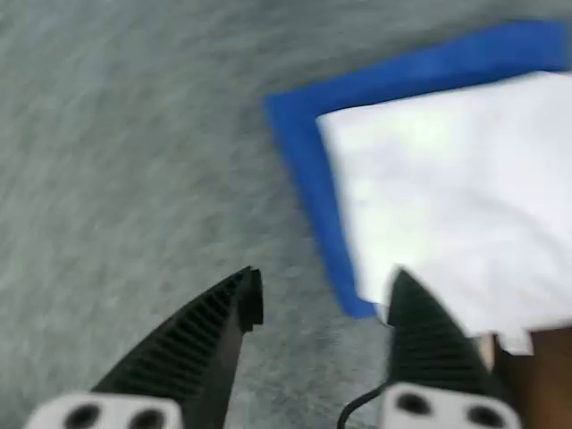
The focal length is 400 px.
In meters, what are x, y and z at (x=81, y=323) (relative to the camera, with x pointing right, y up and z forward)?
(-0.149, -0.087, 0.306)

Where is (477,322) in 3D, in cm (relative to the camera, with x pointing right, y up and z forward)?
(11.4, -6.6, 23.6)

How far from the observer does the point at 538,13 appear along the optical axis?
23.0 centimetres

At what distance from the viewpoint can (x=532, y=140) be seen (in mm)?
217

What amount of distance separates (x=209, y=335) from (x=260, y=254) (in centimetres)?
17.6

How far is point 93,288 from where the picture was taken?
299 millimetres

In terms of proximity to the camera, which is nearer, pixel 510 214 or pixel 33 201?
pixel 510 214

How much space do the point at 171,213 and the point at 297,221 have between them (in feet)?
0.286

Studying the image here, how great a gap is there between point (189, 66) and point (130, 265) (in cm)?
14.4

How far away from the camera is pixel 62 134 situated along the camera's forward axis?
0.285 m

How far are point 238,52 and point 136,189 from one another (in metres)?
0.115

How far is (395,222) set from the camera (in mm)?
237

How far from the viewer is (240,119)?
26.4cm

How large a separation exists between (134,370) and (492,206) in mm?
207

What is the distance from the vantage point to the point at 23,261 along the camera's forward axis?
305mm

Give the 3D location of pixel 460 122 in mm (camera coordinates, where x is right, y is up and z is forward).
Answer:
(98, 46, 221)

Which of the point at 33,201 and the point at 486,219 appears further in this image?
the point at 33,201

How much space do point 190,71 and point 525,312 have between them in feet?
0.821

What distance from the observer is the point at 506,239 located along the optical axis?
22.7 centimetres

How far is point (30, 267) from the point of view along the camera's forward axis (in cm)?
30.5
